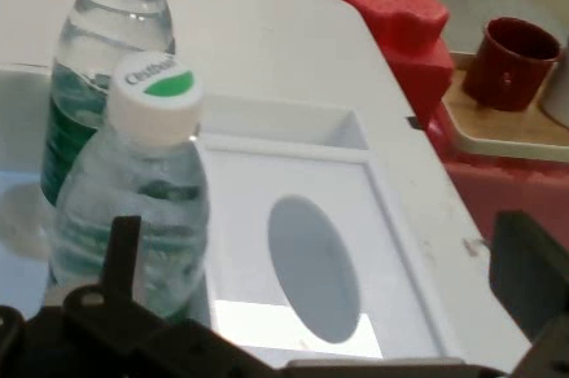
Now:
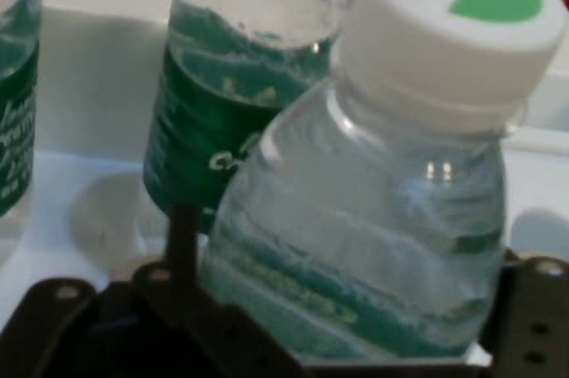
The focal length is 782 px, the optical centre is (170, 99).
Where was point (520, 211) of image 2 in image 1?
[280, 196]
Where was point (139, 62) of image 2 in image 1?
[37, 103]
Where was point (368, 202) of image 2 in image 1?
[127, 176]
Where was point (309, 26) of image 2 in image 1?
hidden
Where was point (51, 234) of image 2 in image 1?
out of view
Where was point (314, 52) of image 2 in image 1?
hidden
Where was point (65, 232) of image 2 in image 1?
out of view
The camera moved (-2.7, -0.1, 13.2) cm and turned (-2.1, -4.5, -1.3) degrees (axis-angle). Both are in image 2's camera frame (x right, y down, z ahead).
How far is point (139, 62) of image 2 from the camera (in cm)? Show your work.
Same point in image 1: (37, 103)
Lens distortion: small
Corrected for the turn = (37, 103) rotated by (2.1, 4.5, 1.3) degrees = (100, 72)
Disparity in x = 100 - 139 = -39 px
Pixels from centre = 100 - 170 = -70 px
Depth = (focal length * move right - pixels from centre * move ahead) / disparity = (782 * (-2.7) - (-70) * 13.2) / (-39) = (-2111.4 - (-924)) / (-39) = -1187.4 / (-39) = 30.4 cm
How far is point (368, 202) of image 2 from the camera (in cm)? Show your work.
Same point in image 1: (127, 176)
Lens distortion: small
Corrected for the turn = (127, 176) rotated by (2.1, 4.5, 1.3) degrees = (187, 147)
Disparity in x = 187 - 368 = -181 px
Pixels from centre = 187 - 170 = 17 px
Depth = (focal length * move right - pixels from centre * move ahead) / disparity = (782 * (-2.7) - 17 * 13.2) / (-181) = (-2111.4 - 224.4) / (-181) = -2335.8 / (-181) = 12.9 cm
